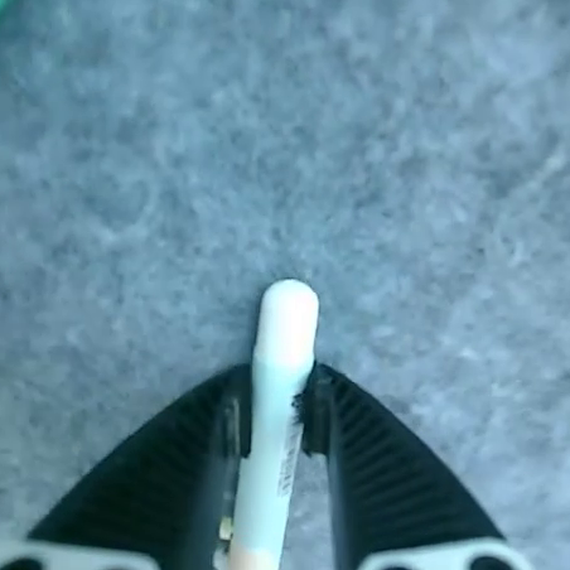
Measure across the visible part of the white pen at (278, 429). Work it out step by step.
Real size ≈ 1.1 cm
Edges: (251, 425), (301, 433)
Size in pixels = √((301 - 251)² + (433 - 425)²) = 51 px
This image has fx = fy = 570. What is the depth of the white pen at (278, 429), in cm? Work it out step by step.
Depth = focal length · real size / size in pixels = 570 · 1.1 / 51 = 12.3 cm
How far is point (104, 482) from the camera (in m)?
0.088
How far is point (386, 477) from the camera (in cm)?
9.2
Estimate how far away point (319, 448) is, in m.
0.111
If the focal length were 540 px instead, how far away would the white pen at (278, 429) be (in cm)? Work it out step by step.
Depth = focal length · real size / size in pixels = 540 · 1.1 / 51 = 11.6 cm
